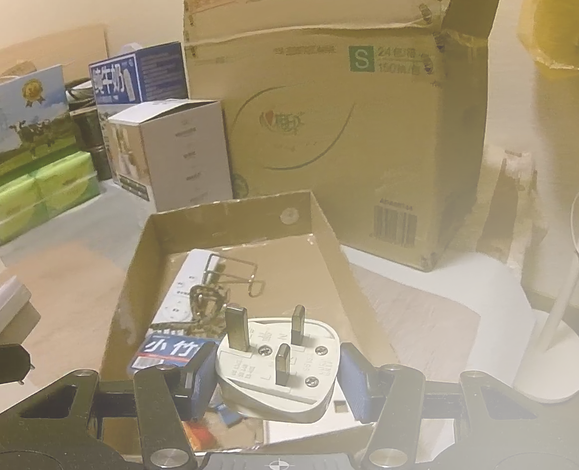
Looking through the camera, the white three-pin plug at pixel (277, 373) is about 4.5 in away.
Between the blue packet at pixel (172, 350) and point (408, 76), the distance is 13.1 in.
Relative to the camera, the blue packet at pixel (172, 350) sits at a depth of 11.5 in.
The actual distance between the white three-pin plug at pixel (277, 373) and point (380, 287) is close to 12.0 in.
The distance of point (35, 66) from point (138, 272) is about 66.2 in.
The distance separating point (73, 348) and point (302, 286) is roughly 10.4 in.
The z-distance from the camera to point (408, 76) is 13.0 in.
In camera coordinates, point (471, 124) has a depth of 17.2 in.
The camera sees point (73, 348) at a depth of 13.3 in.
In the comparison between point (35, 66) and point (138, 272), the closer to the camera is point (138, 272).
